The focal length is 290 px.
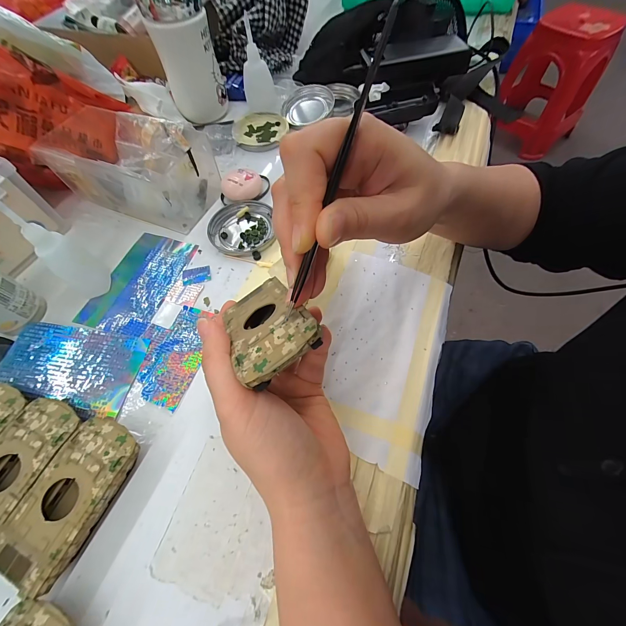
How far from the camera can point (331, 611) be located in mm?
132

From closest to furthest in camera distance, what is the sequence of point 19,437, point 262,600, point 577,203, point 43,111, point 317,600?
1. point 317,600
2. point 262,600
3. point 19,437
4. point 577,203
5. point 43,111

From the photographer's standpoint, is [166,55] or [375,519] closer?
[375,519]

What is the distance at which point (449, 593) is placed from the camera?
30.7cm

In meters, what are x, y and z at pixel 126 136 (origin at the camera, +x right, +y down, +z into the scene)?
(-0.222, -0.211, 0.345)

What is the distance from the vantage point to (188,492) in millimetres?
216

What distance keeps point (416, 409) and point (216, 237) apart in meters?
0.274

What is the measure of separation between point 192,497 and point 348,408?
0.133 metres

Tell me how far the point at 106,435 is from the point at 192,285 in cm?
15.1

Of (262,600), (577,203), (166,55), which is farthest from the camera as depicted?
(166,55)

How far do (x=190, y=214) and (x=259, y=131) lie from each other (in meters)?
0.190

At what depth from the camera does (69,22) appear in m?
0.450

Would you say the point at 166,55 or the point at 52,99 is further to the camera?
the point at 166,55

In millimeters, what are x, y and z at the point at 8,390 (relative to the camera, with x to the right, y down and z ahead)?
(-250, 64, 237)

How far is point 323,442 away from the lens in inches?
6.54

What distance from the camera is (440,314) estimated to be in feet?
0.902

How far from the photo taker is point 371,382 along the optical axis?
0.807 feet

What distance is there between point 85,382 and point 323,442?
224 millimetres

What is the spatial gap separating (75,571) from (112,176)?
332mm

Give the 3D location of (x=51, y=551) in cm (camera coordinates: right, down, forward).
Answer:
(-16.5, 15.0, 18.2)

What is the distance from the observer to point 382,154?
5.38 inches

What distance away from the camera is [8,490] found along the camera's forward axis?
7.89 inches

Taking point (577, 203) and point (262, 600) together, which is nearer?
point (262, 600)
